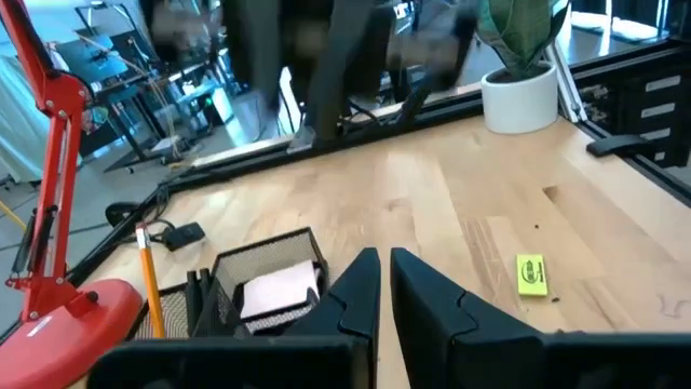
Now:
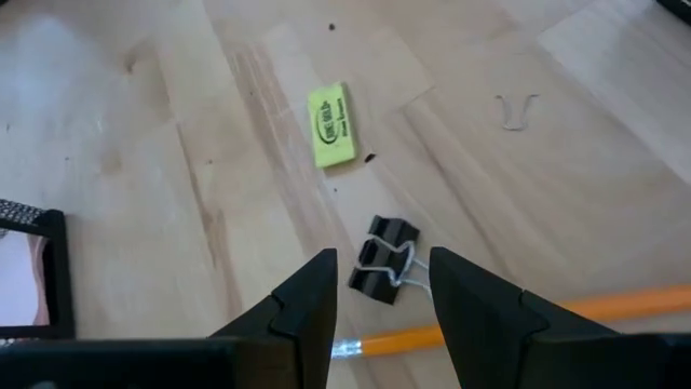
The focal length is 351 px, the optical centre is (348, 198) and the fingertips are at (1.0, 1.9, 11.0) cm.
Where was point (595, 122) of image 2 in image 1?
out of view
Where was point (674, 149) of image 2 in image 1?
out of view
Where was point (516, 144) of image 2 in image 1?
[671, 324]
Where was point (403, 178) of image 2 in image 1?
[579, 317]
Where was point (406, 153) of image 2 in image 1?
[583, 305]
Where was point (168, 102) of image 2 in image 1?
[414, 232]
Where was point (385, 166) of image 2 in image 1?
[566, 308]
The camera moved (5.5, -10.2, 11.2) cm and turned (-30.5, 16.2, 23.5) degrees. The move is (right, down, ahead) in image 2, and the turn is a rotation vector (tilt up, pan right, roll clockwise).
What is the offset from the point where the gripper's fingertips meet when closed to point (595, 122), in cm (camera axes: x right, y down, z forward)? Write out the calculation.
Same point in image 1: out of view, so can't triangulate
Depth by eye ≈ 13.7 cm
Right of the camera ≈ 9.8 cm
Down from the camera ≈ -3.0 cm
From the fingertips = (right, down, depth) - fingertips = (9.8, -3.0, 13.7) - (1.0, 1.9, 11.0) = (8.8, -4.9, 2.7) cm
Between the fingers? no
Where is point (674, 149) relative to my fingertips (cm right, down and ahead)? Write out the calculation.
Same point in image 1: out of view, so can't triangulate
Depth by eye ≈ 12.5 cm
Right of the camera ≈ 11.8 cm
Down from the camera ≈ -1.8 cm
From the fingertips = (right, down, depth) - fingertips = (11.8, -1.8, 12.5) - (1.0, 1.9, 11.0) = (10.8, -3.7, 1.5) cm
Between the fingers? no
